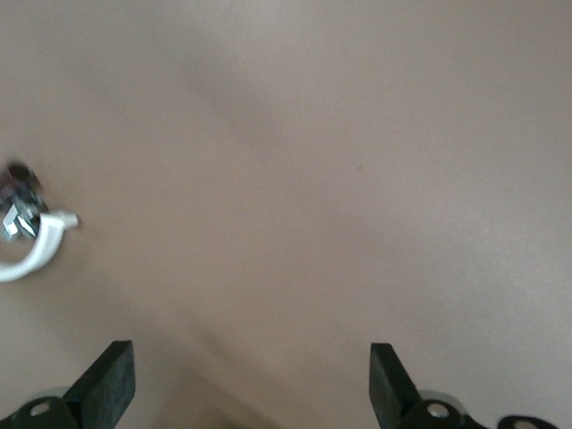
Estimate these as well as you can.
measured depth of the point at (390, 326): 16.2in
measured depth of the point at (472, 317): 15.7in
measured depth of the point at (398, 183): 14.9in
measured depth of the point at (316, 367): 17.1in
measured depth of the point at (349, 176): 15.1in
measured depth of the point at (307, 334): 16.8in
